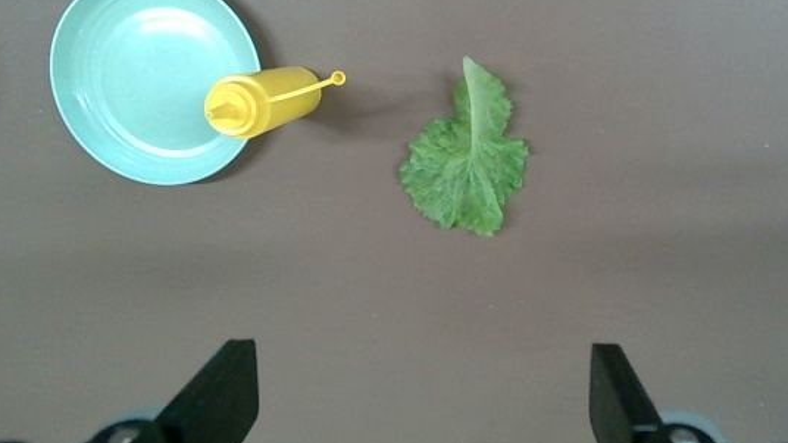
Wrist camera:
1. To approach the yellow squeeze bottle at (249, 103) from the side facing the leaf, do I come in from the right or left, in the camera view?
Right
2. Would the leaf have a bigger row number than the yellow squeeze bottle at (249, 103) in an image array where row 0 is the top?
Yes
